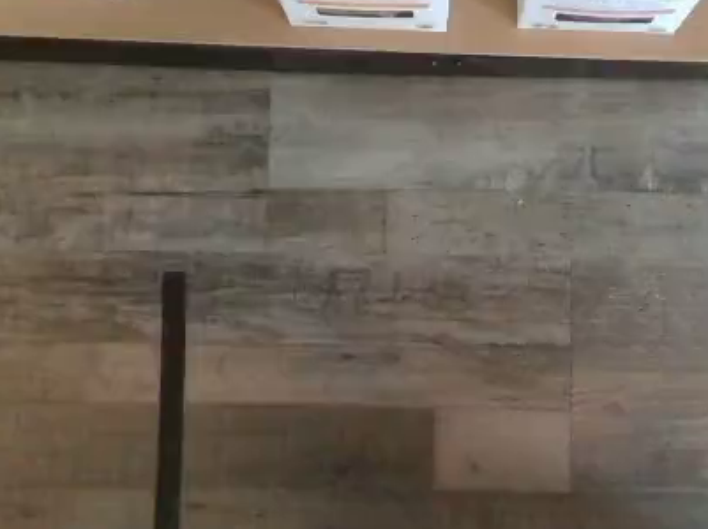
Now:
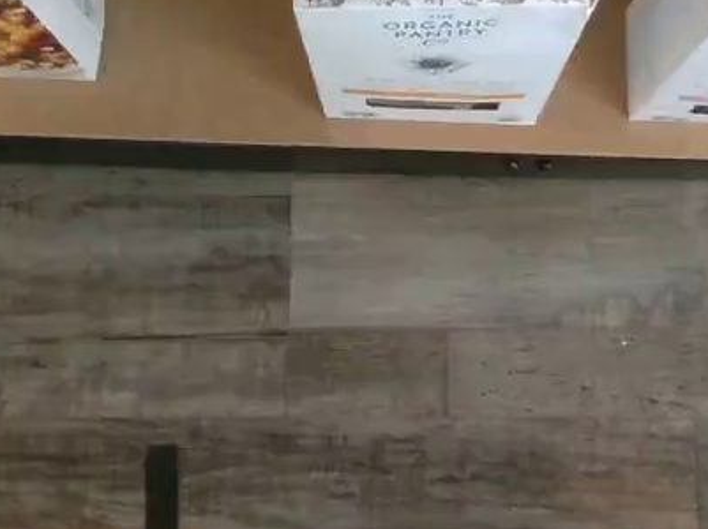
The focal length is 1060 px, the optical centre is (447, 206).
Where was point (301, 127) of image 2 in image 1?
[273, 33]
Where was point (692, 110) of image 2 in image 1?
[556, 18]
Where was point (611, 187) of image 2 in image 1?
[514, 84]
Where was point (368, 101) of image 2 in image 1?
[318, 10]
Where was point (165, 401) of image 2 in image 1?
[175, 240]
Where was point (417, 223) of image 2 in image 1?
[365, 110]
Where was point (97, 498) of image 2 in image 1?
[126, 309]
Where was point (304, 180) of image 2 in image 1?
[280, 78]
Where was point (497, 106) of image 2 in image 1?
[412, 14]
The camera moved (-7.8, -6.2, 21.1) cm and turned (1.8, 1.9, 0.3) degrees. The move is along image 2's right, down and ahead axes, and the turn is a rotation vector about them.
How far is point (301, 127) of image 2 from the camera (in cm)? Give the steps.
Match in image 1: (273, 33)
Lens distortion: small
Corrected for the turn = (273, 33) rotated by (-1.8, -1.9, -0.3) degrees = (237, 67)
Shift in x = 237 - 301 = -64 px
Pixels from centre = 237 - 447 = -210 px
Depth = (focal length × move right - pixels from centre × move ahead) / shift = (1060 × (-7.8) - (-210) × 21.1) / (-64) = (-8268 - (-4431)) / (-64) = -3837 / (-64) = 60.0 cm
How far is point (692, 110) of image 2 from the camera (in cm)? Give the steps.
Match in image 1: (556, 18)
Lens distortion: small
Corrected for the turn = (556, 18) rotated by (-1.8, -1.9, -0.3) degrees = (519, 52)
Shift in x = 519 - 692 = -173 px
Pixels from centre = 519 - 447 = 72 px
Depth = (focal length × move right - pixels from centre × move ahead) / shift = (1060 × (-7.8) - 72 × 21.1) / (-173) = (-8268 - 1519.2) / (-173) = -9787.2 / (-173) = 56.6 cm
